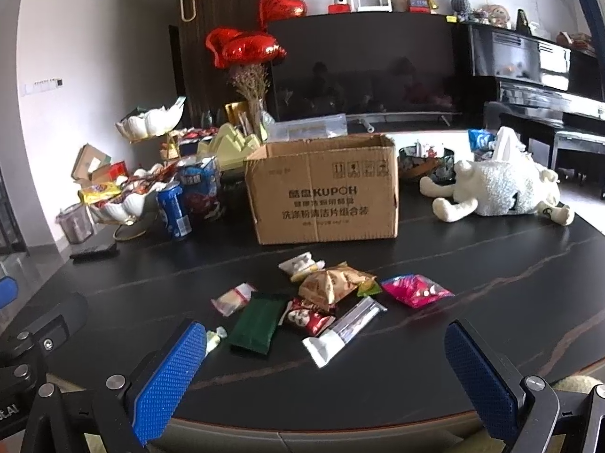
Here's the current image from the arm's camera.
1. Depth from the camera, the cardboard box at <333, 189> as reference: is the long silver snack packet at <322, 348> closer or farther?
closer
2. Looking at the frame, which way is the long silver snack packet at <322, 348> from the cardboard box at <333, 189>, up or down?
down
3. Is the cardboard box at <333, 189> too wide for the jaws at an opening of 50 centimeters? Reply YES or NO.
NO
